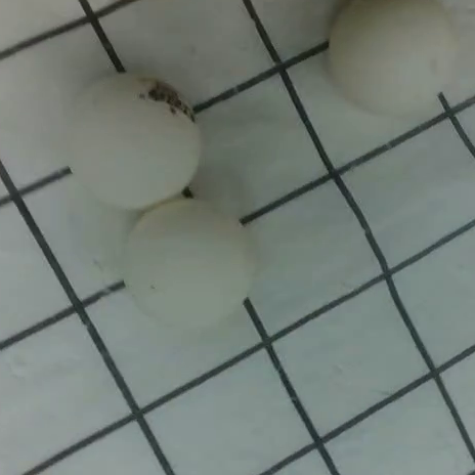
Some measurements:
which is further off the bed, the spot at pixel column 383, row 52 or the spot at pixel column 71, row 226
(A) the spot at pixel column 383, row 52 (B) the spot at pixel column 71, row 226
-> (A)
